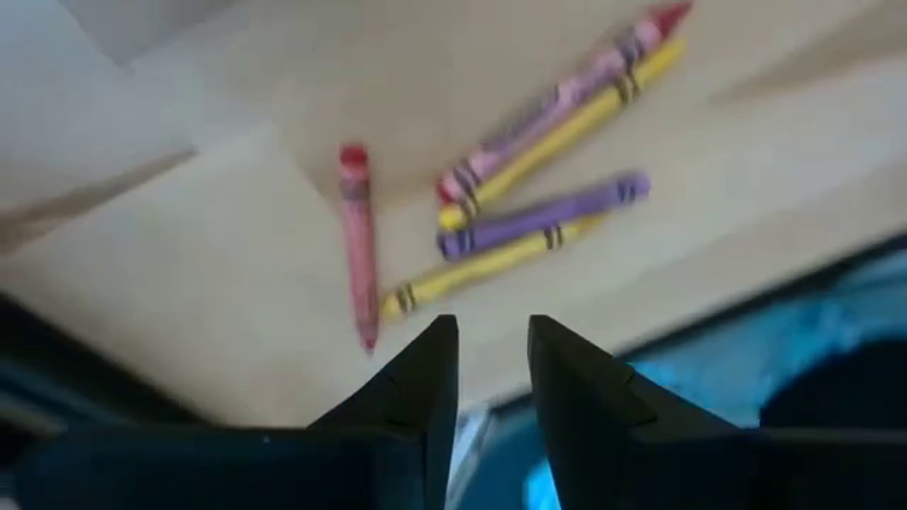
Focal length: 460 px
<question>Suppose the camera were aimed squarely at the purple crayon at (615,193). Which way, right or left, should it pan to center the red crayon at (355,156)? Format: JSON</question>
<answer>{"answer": "left"}</answer>
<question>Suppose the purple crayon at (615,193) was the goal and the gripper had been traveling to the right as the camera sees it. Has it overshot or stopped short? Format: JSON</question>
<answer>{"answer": "stopped short"}</answer>
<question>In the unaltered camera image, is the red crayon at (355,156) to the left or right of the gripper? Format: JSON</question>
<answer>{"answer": "left"}</answer>
